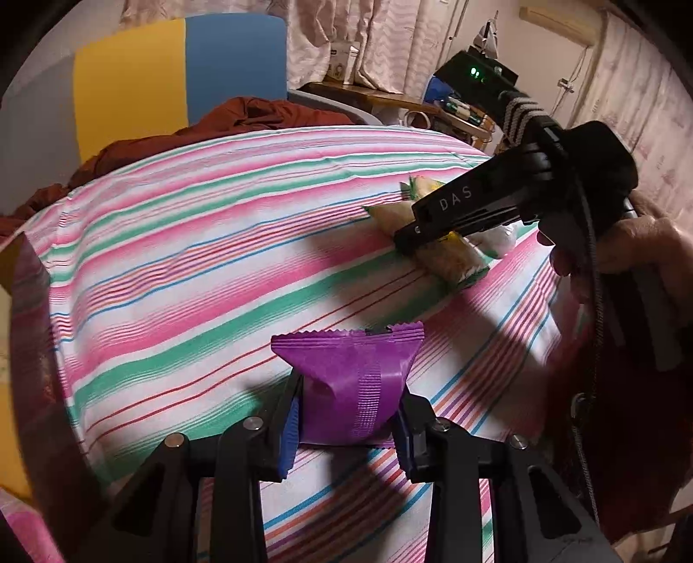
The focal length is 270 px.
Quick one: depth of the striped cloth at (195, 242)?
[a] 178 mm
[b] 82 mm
a
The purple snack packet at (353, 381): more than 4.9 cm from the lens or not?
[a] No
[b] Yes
b
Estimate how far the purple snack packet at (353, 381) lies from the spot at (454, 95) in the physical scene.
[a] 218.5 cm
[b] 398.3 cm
a
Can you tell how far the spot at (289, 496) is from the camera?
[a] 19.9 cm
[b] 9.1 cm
b
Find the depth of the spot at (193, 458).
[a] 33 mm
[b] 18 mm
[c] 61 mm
c
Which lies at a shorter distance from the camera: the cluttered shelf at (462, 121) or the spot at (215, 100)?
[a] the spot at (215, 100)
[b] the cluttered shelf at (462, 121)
a
